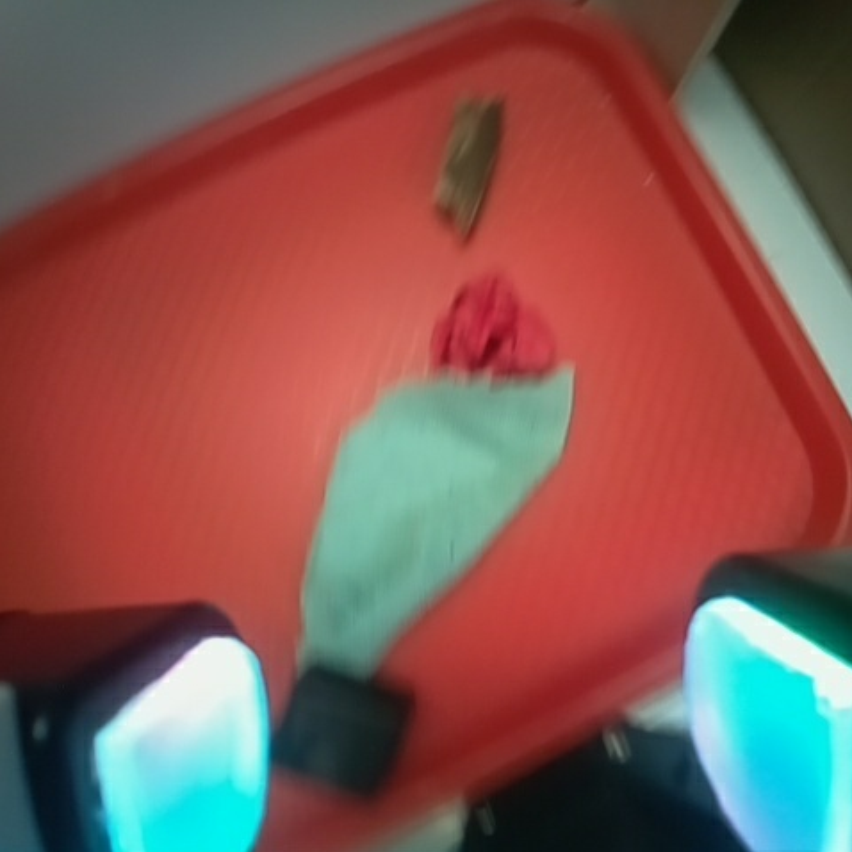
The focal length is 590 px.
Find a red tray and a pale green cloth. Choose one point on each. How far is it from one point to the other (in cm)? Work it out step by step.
Red tray: pixel (164, 346), depth ≈ 25.5 cm
Pale green cloth: pixel (450, 453), depth ≈ 25.4 cm
Gap across the image ≈ 13.5 cm
Depth gap = 25.5 − 25.4 = 0.1 cm
Total distance = √(gap across the image² + depth gap²) = √(13.5² + 0.1²) = 13.5 cm
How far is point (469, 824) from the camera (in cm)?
22.8
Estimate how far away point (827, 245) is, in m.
0.278
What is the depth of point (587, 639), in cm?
25.2
